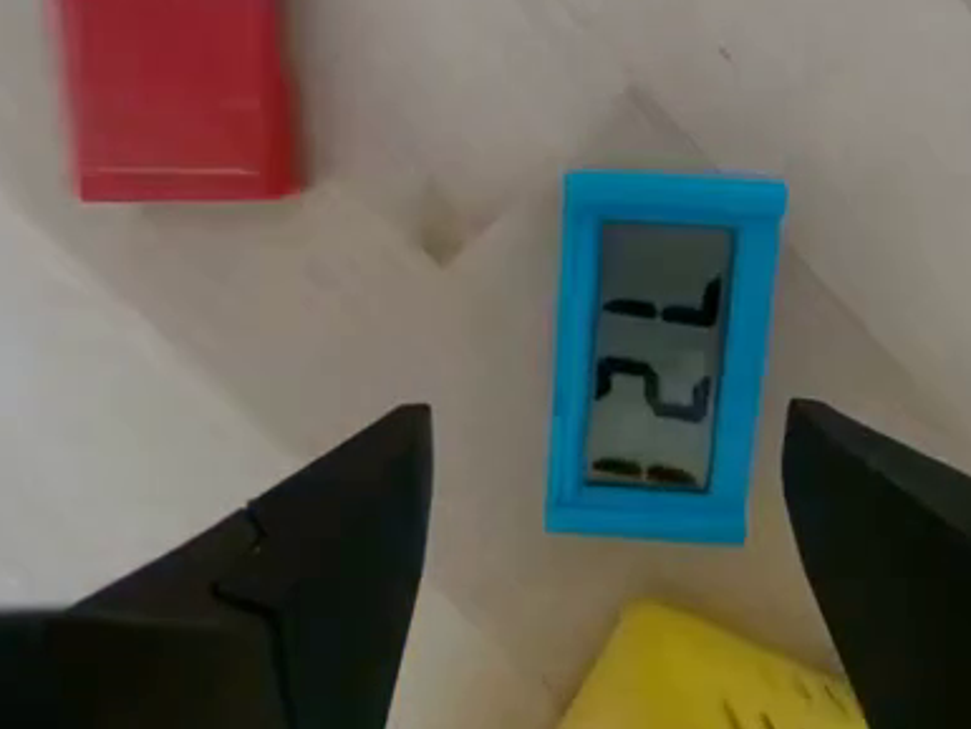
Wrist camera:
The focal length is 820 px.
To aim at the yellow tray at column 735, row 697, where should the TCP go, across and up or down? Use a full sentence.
Pointing the fingers straight at the yellow tray calls for a shift of 2.0 cm right and 4.8 cm down.
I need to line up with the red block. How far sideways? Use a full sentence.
The arm's lateral step to align the jaws with the red block is 6.8 cm left.
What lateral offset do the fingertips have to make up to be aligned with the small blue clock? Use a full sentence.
I need to move sideways to line up with the small blue clock, and the move is 1.0 cm right.
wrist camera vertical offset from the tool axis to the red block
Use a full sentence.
In the wrist view, the vertical jog that puts the tool tip in line with the red block is 5.1 cm up.
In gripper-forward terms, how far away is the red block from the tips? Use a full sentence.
The along-axis distance from the fingertips to the red block works out to 3.6 cm.
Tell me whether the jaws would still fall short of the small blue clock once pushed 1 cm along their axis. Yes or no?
Yes.
